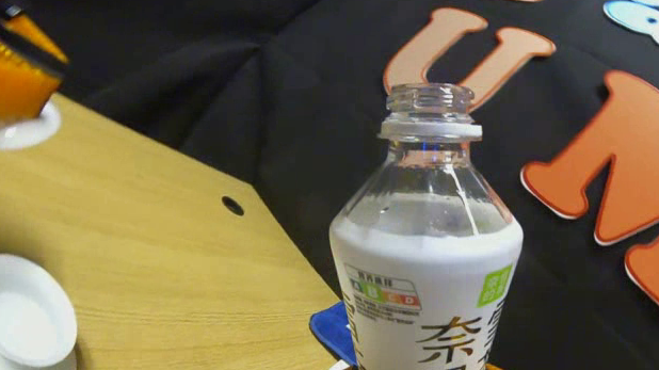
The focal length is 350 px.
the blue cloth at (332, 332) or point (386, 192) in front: point (386, 192)
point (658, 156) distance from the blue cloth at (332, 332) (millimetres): 555
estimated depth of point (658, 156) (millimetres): 311
